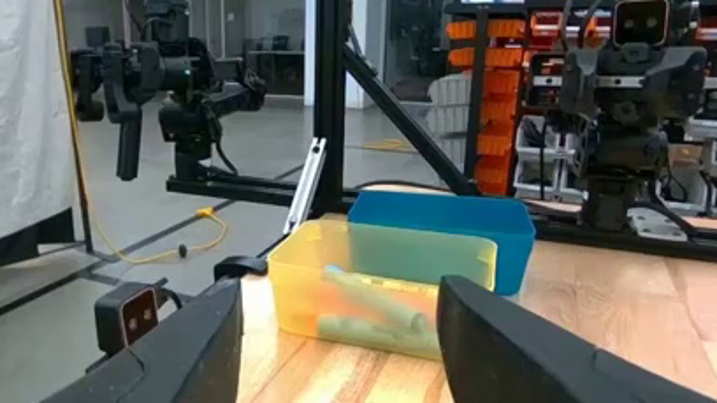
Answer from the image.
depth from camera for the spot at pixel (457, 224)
26.3 inches.
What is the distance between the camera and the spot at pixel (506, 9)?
98.5 inches.
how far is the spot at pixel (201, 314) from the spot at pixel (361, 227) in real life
19.3 inches.
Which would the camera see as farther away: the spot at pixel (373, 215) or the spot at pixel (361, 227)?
The spot at pixel (373, 215).
